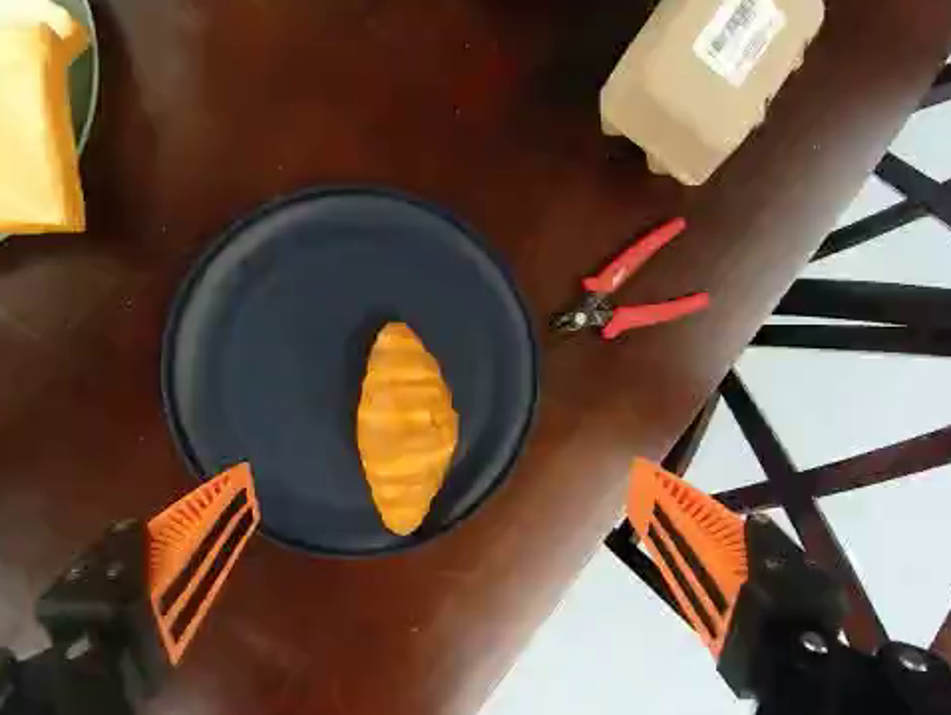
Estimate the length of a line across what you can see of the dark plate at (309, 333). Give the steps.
Physical size ≈ 26.2 cm
Endpoints: (208, 249), (494, 487)
Size in the image = √((494 − 208)² + (487 − 249)²) = 372 px
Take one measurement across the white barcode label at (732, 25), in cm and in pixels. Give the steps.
Physical size ≈ 4.1 cm
Endpoints: (714, 12), (766, 49)
Size in the image = √((766 − 714)² + (49 − 12)²) = 64 px
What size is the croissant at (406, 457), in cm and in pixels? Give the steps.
Physical size ≈ 14.5 cm
Endpoints: (406, 325), (406, 532)
Size in the image = 532 − 325 = 207 px
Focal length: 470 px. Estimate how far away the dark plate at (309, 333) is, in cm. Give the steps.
Distance = focal length × physical size ÷ size in the image = 470 × 26.2 ÷ 372 = 33.1 cm
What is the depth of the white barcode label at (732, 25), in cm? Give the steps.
Distance = focal length × physical size ÷ size in the image = 470 × 4.1 ÷ 64 = 30.1 cm
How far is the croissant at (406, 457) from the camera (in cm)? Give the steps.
Distance = focal length × physical size ÷ size in the image = 470 × 14.5 ÷ 207 = 32.9 cm
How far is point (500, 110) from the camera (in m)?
0.348
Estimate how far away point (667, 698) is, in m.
1.177
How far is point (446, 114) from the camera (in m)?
0.344
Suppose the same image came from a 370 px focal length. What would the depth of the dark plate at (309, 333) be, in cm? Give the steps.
Distance = focal length × physical size ÷ size in the image = 370 × 26.2 ÷ 372 = 26.1 cm
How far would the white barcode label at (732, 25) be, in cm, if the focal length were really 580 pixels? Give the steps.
Distance = focal length × physical size ÷ size in the image = 580 × 4.1 ÷ 64 = 37.2 cm
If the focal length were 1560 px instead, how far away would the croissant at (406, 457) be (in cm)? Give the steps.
Distance = focal length × physical size ÷ size in the image = 1560 × 14.5 ÷ 207 = 109.3 cm
